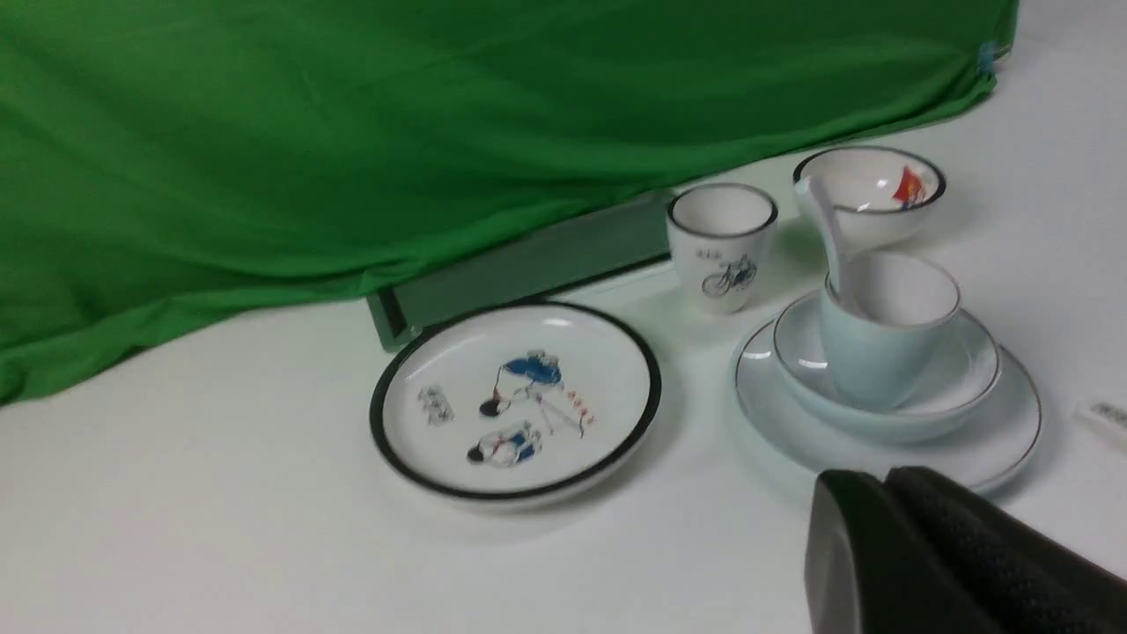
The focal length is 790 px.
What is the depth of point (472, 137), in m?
0.666
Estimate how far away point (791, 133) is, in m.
0.789
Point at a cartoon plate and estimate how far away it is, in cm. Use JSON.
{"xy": [518, 394], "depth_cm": 53.6}
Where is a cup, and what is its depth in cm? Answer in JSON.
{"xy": [722, 217], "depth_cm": 58.8}
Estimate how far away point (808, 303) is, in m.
0.521
